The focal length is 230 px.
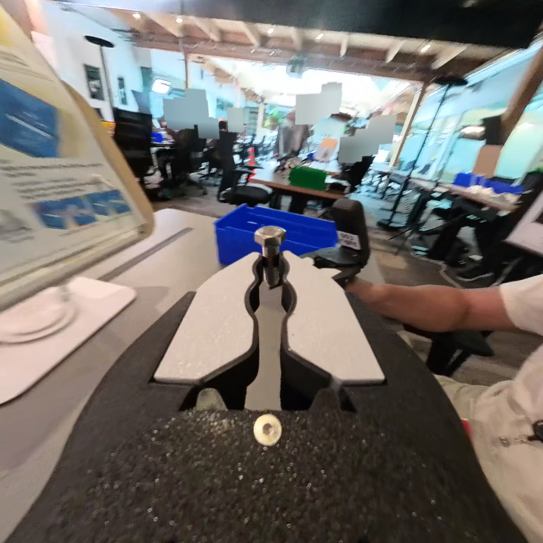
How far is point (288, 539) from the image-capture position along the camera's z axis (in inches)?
1.43

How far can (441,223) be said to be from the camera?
12.164ft

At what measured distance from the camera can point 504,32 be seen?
2.80 metres

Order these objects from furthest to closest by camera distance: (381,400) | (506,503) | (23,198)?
(506,503) > (23,198) > (381,400)

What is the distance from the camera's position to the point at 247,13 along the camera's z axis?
3.27 metres

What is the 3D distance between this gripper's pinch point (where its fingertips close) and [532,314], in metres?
0.52

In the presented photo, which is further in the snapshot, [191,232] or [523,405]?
[191,232]

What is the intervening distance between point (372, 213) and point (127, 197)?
4754 mm

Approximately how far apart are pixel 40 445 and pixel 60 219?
0.23m

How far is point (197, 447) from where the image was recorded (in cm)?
4.6

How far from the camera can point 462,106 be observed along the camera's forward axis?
4.94 meters

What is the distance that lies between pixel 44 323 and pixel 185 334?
385 millimetres

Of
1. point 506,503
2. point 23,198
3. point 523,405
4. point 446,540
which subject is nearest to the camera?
point 446,540

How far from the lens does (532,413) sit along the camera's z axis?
0.34 meters

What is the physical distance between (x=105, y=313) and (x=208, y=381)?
392 mm

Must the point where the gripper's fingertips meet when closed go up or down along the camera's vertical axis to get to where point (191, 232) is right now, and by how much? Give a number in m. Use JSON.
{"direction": "up", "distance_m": 0.108}

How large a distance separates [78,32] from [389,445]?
7657 millimetres

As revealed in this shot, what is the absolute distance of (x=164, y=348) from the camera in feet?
0.23

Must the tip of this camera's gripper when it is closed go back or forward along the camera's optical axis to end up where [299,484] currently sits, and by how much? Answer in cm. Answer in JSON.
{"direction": "back", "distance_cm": 10.2}

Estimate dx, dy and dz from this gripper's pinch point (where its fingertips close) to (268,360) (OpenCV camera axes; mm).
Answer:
(-3, 141, 193)

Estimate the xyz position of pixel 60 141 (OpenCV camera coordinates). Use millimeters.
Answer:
(-266, -164, 287)

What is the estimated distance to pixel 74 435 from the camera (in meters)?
0.05

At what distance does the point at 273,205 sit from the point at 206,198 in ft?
4.63

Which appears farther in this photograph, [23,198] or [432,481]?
[23,198]

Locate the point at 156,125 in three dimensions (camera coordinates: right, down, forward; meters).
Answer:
(-1.905, -2.411, 3.775)

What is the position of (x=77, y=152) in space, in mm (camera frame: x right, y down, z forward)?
(-259, -159, 304)

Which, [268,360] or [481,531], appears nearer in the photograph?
[481,531]
